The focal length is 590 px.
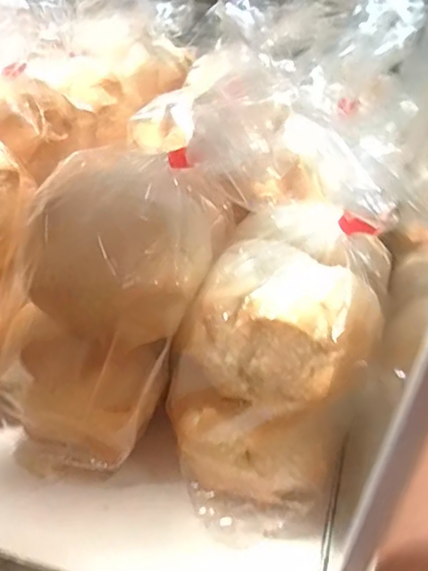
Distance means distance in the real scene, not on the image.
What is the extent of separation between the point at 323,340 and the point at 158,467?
0.119 metres

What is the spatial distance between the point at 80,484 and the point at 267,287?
0.139m

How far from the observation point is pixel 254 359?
0.749ft

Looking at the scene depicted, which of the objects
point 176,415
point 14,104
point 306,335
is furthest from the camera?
point 14,104

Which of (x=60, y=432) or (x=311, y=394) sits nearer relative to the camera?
(x=311, y=394)

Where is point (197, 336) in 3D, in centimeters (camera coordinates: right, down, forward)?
(-0.7, 2.1, 24.1)

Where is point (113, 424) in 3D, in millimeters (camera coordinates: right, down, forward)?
(-46, 64, 270)

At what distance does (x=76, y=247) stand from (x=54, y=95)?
0.493ft

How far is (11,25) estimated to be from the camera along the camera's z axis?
12.57 inches

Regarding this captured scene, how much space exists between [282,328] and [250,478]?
0.080m

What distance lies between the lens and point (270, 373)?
0.747ft

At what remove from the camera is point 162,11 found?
42.1cm

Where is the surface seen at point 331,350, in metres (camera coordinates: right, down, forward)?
(0.045, 0.025, 0.224)

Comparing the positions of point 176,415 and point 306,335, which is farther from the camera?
point 176,415

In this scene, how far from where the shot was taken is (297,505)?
0.855 ft

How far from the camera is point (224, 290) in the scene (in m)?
0.238

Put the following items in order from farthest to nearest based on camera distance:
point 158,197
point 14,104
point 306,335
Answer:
point 14,104, point 158,197, point 306,335

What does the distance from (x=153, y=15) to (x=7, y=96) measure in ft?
0.488

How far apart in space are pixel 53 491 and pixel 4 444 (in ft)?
0.122

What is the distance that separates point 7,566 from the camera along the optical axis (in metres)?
0.238

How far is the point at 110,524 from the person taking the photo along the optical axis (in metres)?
0.268

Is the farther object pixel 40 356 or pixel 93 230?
pixel 40 356

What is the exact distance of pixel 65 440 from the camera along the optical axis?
27.7cm
